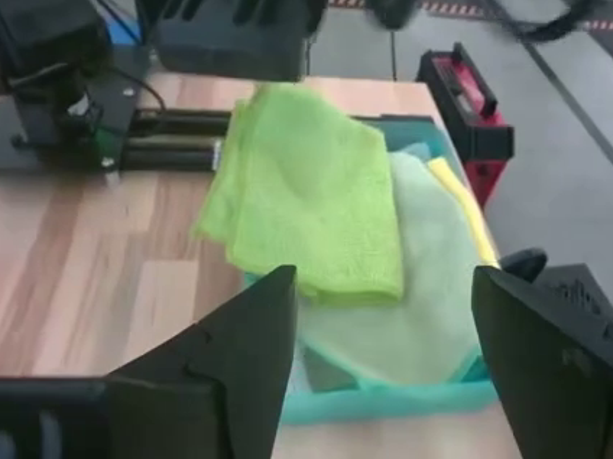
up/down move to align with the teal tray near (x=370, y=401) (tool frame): Down 16 cm.
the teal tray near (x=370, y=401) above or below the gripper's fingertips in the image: Below.
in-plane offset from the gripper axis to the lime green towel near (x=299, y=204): Left 4 cm / down 7 cm.
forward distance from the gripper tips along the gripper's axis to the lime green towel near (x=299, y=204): 23 cm.
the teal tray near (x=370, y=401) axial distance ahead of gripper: 13 cm.
